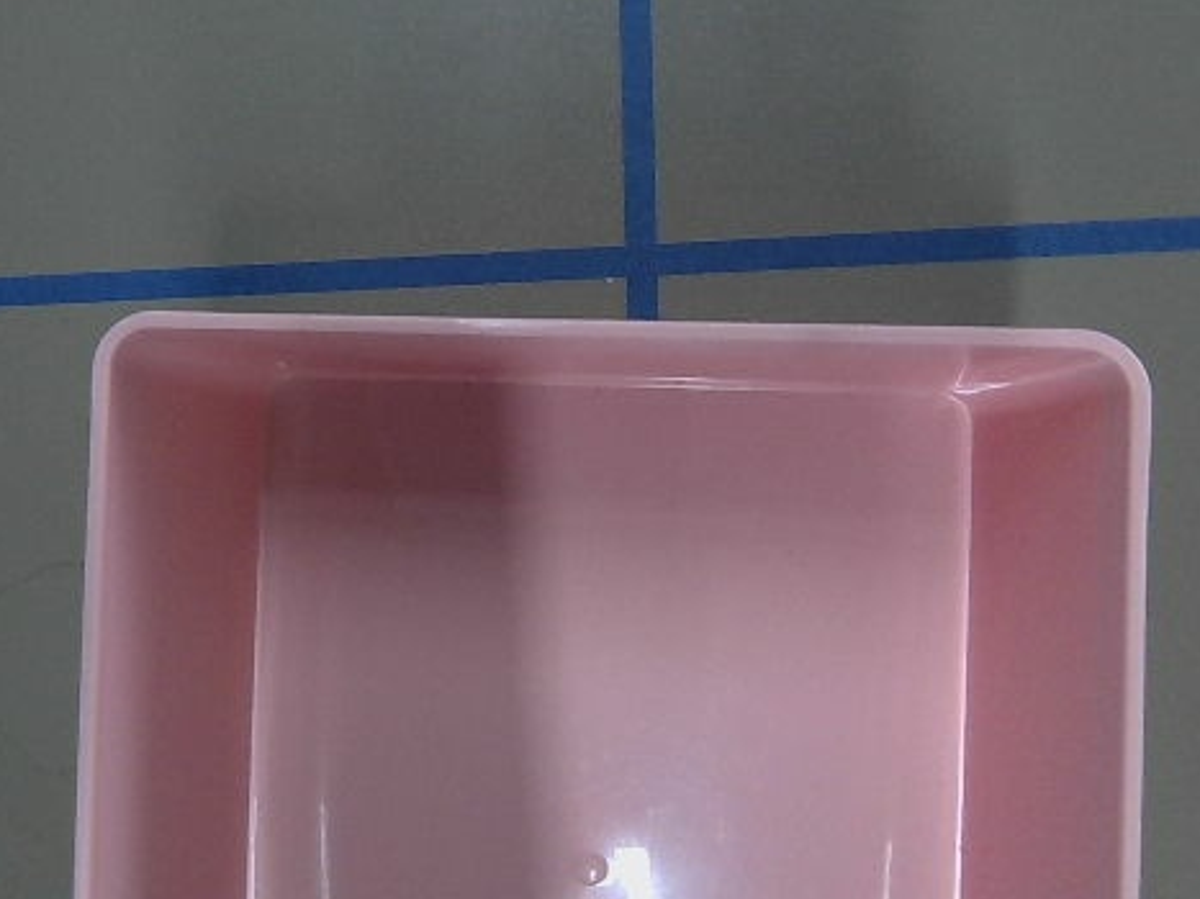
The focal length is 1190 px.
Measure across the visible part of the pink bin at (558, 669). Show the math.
True size ≈ 24.3 cm
Opposite edges: (87, 666), (1140, 687)
Size in pixels = sqrt((1140 - 87)^2 + (687 - 666)^2) = 1053 px
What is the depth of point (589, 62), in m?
0.38
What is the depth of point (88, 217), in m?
0.40
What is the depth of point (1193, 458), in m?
0.35
